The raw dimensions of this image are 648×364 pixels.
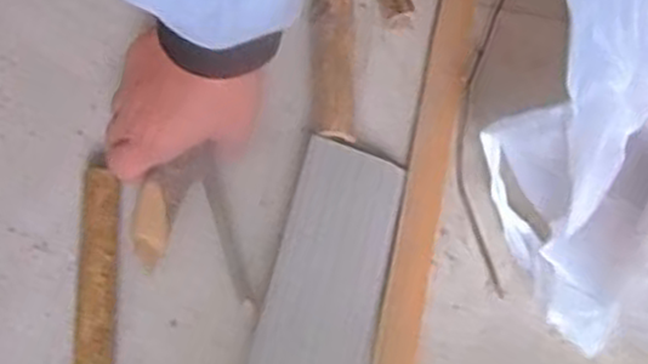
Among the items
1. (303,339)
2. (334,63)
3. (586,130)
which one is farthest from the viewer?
(334,63)

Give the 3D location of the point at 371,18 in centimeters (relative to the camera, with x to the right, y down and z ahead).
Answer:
(3.5, -12.3, 60.8)

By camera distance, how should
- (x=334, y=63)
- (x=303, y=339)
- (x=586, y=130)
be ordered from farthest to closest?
(x=334, y=63) → (x=303, y=339) → (x=586, y=130)

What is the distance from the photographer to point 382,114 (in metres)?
0.577

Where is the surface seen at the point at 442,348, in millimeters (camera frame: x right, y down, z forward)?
(74, 106, 533)

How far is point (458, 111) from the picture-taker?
58.8cm

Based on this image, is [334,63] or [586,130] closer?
[586,130]

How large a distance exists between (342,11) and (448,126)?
0.111m

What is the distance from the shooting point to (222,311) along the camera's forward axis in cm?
51.6

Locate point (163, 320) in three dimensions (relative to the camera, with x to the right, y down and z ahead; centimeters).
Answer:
(-10.3, 8.9, 51.1)

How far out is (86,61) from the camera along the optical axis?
1.866 feet

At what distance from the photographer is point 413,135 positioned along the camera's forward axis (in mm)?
576

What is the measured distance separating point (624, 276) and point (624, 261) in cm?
1.0

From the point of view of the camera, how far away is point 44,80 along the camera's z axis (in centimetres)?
56.2

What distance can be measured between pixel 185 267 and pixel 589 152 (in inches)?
9.92

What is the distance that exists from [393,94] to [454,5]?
0.302ft

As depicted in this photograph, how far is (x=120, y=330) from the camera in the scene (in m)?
0.505

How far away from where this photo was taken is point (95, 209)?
0.503m

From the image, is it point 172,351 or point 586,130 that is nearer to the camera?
point 586,130

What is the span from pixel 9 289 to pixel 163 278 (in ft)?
0.326

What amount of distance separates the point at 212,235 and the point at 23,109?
0.553ft

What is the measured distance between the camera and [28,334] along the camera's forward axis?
19.51 inches
